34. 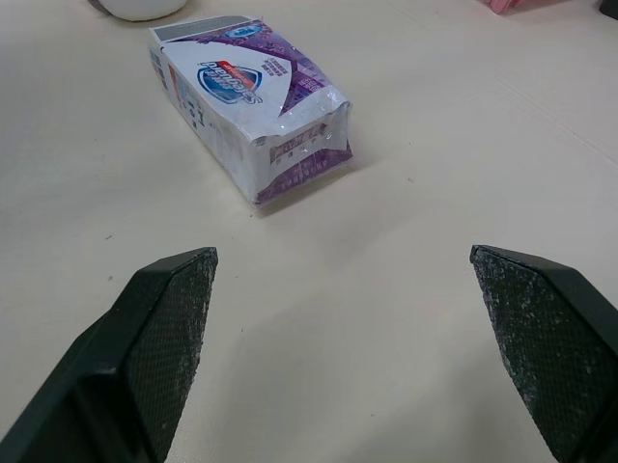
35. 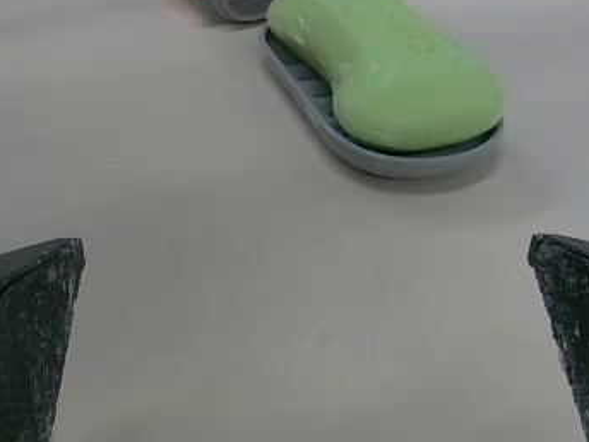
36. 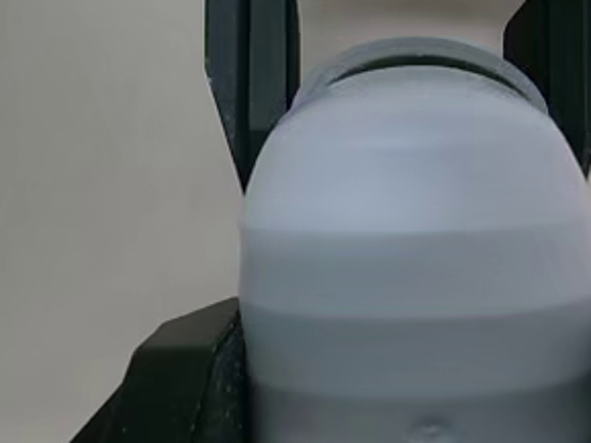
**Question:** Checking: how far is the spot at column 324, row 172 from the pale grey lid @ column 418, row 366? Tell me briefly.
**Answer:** About 0.9 inches, straight-line.

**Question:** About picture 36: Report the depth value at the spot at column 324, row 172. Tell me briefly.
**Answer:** Close to 3.3 inches.

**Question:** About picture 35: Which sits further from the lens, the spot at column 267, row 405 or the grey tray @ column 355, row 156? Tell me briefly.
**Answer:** The grey tray @ column 355, row 156 is further.

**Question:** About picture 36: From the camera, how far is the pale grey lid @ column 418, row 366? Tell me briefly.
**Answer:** Its depth is about 3.1 inches.

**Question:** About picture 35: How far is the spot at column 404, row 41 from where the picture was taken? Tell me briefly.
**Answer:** Somewhere near 7.8 inches.

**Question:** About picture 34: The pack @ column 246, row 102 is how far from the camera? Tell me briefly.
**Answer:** The camera is 6.5 inches from the pack @ column 246, row 102.

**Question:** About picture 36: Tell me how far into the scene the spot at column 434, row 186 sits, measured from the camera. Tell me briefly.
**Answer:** Estimated at 3.1 inches.

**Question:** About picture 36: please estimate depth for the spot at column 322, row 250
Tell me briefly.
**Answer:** It's roughly 3.2 inches from the lens.

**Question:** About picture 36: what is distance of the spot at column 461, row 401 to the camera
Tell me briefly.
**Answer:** That's 3.1 inches.

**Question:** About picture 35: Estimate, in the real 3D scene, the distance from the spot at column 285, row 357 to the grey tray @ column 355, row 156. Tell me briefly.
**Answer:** Somewhere around 2.8 inches.

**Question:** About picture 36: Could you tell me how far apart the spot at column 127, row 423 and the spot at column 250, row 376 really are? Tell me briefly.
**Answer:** About 0.9 inches.

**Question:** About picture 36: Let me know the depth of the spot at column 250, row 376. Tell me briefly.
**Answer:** Its depth is about 3.5 inches.

